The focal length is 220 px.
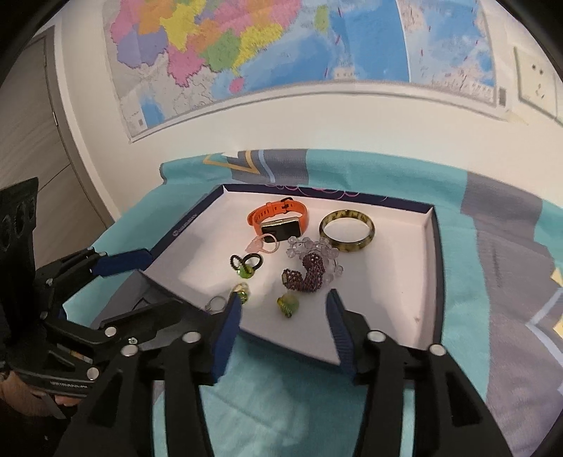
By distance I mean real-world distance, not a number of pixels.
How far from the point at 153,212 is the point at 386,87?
1.524ft

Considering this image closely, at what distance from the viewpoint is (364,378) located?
0.207 ft

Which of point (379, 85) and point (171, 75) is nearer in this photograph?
point (379, 85)

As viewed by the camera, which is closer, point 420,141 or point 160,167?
point 420,141

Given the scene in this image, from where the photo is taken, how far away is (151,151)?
1.738ft

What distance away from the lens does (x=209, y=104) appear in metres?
0.346

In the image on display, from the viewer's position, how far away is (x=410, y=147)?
249mm

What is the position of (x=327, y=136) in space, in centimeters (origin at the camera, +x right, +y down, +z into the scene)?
(6.9, -16.6, 30.2)

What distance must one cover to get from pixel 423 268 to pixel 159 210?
44.3 centimetres

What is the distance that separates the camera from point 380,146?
0.272 meters

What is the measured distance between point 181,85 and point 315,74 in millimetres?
294

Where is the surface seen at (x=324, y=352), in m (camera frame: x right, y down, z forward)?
(0.031, 0.081, 0.144)

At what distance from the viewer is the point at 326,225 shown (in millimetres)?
245

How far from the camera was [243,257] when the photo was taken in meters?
0.228

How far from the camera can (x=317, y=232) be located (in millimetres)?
239

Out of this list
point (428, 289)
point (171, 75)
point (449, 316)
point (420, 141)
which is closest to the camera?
point (449, 316)

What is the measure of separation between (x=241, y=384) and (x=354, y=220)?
0.206 m
